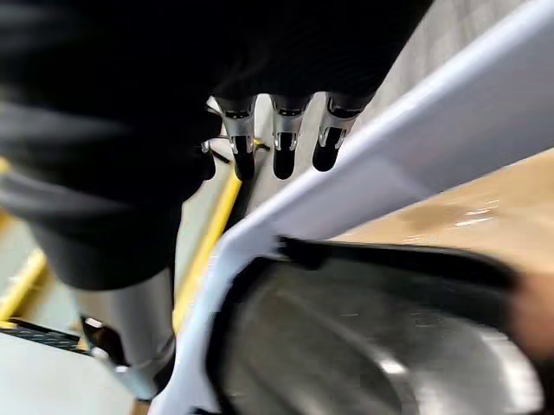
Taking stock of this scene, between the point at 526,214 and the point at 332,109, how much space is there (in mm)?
114

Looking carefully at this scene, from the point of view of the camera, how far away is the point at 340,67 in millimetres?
73

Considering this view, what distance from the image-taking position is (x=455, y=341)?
13.3 cm

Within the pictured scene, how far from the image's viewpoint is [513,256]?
131 millimetres

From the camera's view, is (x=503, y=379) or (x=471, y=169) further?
(x=471, y=169)

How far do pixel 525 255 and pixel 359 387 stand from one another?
0.105m

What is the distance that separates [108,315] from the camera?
68 millimetres

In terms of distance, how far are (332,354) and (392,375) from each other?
1.38 inches

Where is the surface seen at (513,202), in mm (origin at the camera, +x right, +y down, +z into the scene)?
(130, -9, 142)

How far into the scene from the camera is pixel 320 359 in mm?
169

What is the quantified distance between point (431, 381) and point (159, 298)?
0.133m

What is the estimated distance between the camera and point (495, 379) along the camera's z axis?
11.6 centimetres

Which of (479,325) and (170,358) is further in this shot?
(479,325)

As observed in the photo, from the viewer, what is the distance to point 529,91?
0.135 metres

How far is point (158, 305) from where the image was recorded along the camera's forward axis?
0.076 m

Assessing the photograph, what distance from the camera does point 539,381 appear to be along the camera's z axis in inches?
4.18

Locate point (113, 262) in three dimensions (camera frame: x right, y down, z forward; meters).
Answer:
(-0.032, 0.009, 0.059)

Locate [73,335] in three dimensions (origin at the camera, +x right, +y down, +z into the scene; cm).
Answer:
(-72.2, 43.3, 103.6)

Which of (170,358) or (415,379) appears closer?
(170,358)

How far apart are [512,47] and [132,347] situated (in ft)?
0.653

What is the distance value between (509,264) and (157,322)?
15.7 centimetres
